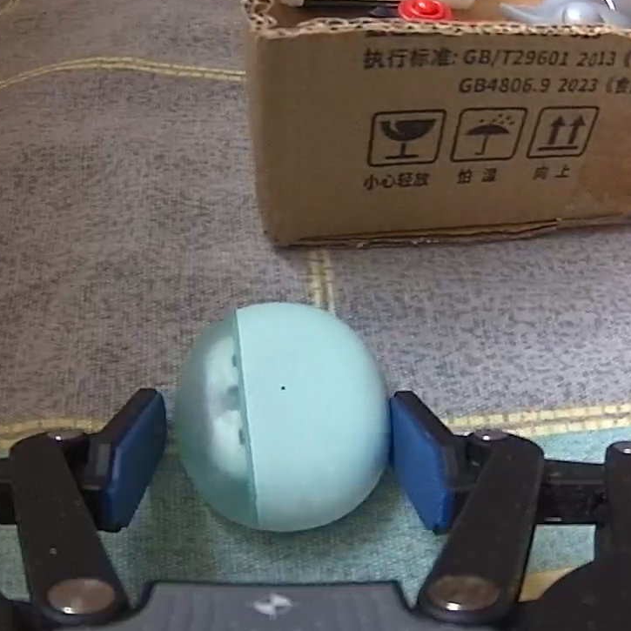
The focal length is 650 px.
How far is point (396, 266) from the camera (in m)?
0.198
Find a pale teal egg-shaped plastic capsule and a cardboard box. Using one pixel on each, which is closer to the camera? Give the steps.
Pale teal egg-shaped plastic capsule: pixel (281, 414), depth ≈ 13.4 cm
Cardboard box: pixel (383, 128), depth ≈ 16.7 cm
Comparison: 13.4 < 16.7
Closer: pale teal egg-shaped plastic capsule
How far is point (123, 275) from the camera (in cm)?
19.3
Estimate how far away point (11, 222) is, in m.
0.206
